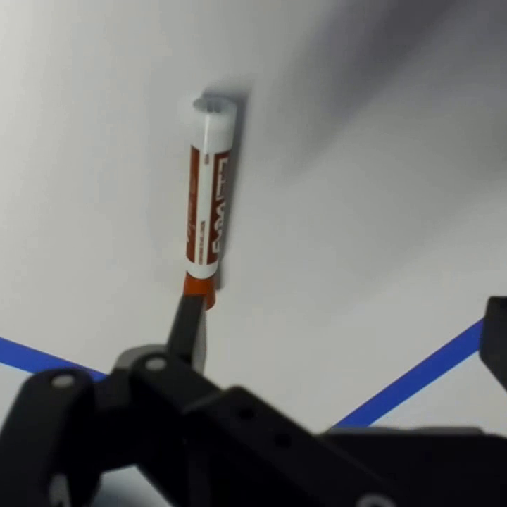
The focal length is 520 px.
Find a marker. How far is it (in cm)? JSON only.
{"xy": [214, 110], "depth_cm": 22.2}
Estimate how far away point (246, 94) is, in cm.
22.2
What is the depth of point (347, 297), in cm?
30.7
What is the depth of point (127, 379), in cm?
11.4
